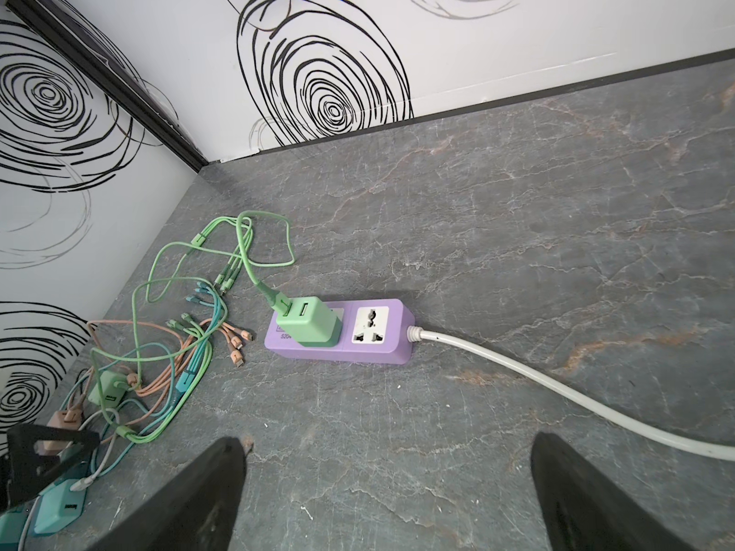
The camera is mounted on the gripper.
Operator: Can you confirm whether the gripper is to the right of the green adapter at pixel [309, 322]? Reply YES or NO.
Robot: YES.
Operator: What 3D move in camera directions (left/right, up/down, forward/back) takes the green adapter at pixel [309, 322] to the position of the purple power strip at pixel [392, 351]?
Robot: Right 0.070 m, down 0.024 m, forward 0.006 m.
